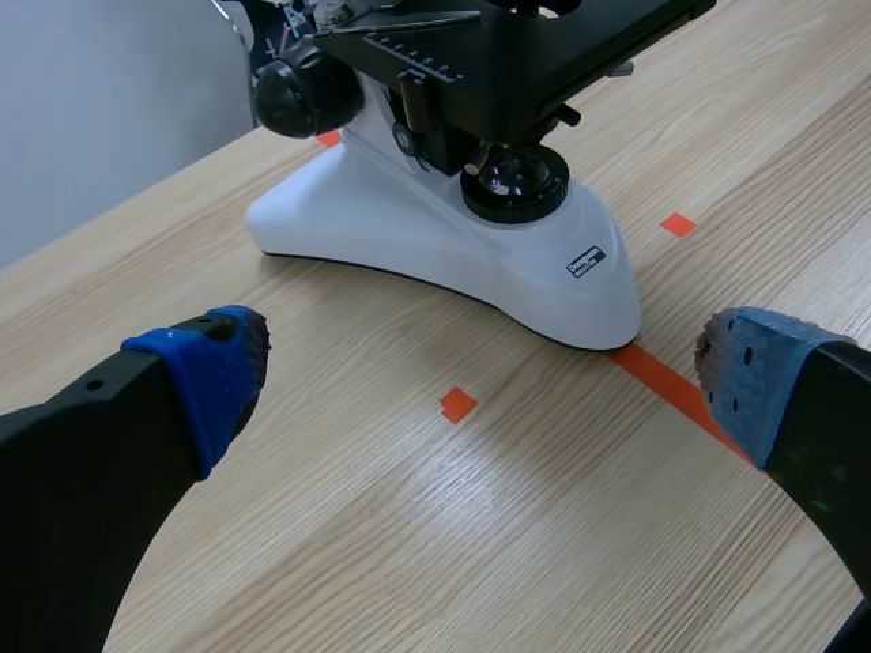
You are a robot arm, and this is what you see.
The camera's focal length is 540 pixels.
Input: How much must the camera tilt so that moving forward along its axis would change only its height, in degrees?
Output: 38 degrees
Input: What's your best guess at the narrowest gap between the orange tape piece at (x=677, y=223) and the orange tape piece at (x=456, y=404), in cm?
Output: 19.5 centimeters
